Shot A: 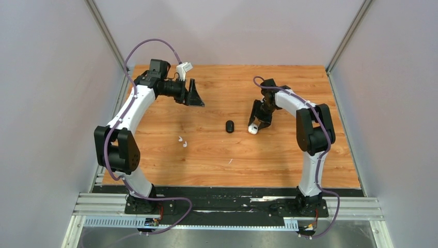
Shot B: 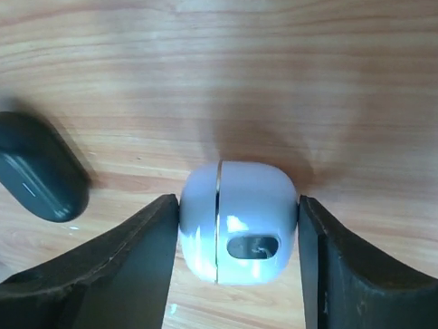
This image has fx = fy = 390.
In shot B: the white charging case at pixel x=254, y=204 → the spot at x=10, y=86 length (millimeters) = 123
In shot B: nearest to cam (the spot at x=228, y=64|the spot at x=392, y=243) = spot at x=228, y=64
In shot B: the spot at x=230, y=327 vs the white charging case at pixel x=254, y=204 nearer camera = white charging case at pixel x=254, y=204
